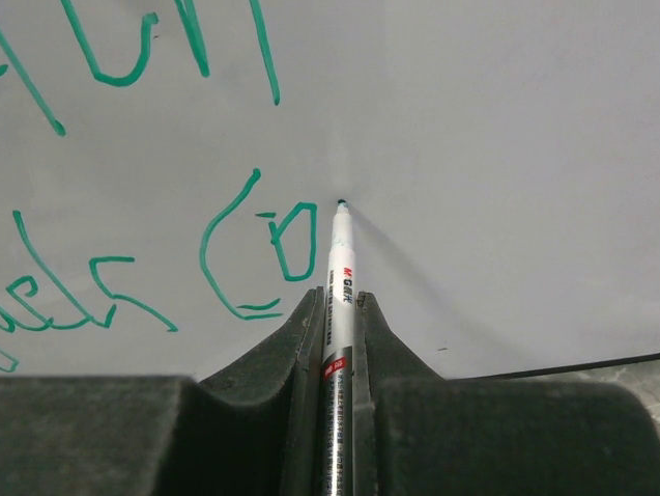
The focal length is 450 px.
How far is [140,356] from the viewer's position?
0.262 m

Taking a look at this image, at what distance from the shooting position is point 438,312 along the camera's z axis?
0.239 metres

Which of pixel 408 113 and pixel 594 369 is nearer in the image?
pixel 408 113

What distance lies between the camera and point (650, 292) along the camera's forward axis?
0.747 ft

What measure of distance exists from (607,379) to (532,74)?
8.89 inches

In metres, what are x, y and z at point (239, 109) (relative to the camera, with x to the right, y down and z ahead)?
(-0.033, -0.051, 0.166)

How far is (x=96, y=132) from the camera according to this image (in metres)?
0.173

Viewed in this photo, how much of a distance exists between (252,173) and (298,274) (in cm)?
5.8

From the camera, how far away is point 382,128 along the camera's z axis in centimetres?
17.0

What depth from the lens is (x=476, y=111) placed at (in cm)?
16.5

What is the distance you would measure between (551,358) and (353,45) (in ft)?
0.719

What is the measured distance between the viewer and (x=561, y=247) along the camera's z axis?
20.8 cm

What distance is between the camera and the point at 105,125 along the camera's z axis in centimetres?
17.1

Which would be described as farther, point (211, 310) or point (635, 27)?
point (211, 310)

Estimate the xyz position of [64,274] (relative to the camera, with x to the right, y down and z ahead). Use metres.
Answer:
(-0.125, 0.012, 0.220)

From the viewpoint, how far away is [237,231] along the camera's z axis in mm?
203

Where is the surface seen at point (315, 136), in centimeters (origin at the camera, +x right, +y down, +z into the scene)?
(-0.5, -4.3, 17.3)

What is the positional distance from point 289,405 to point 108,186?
0.497 ft

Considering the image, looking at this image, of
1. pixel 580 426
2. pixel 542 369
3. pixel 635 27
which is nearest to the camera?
pixel 580 426

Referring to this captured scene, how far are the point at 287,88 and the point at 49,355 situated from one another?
0.209 m

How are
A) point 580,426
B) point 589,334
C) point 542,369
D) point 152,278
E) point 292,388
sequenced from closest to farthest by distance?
point 580,426
point 292,388
point 152,278
point 589,334
point 542,369

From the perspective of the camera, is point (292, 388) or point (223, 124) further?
point (223, 124)

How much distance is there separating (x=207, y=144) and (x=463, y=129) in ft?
0.323
